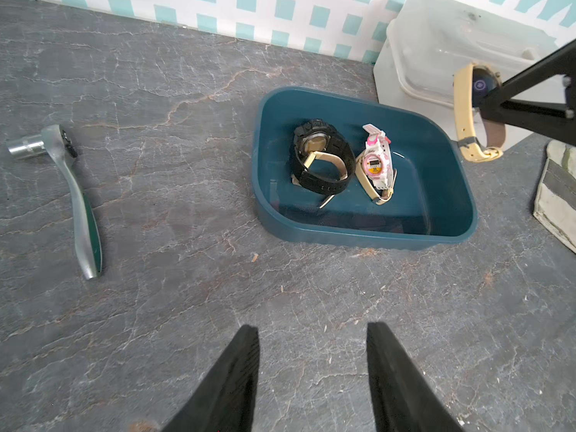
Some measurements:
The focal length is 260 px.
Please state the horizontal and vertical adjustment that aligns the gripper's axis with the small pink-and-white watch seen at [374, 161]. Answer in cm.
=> right: 7.8 centimetres and down: 2.1 centimetres
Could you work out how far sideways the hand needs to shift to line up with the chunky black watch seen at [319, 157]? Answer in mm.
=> right: 13 millimetres
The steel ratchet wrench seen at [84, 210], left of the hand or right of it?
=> left
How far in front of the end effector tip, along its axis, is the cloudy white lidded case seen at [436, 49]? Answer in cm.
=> 29.3 centimetres
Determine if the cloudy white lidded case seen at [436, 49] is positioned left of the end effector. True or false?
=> false
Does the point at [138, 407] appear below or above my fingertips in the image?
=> below
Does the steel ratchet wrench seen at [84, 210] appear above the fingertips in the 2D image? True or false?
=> true
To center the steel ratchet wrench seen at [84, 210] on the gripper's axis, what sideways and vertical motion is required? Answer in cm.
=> left: 19.3 centimetres and down: 2.4 centimetres
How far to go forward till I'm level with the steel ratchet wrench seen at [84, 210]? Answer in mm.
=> 129 millimetres
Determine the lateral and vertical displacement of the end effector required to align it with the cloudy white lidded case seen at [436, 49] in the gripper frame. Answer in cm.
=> right: 15.5 centimetres and up: 9.1 centimetres
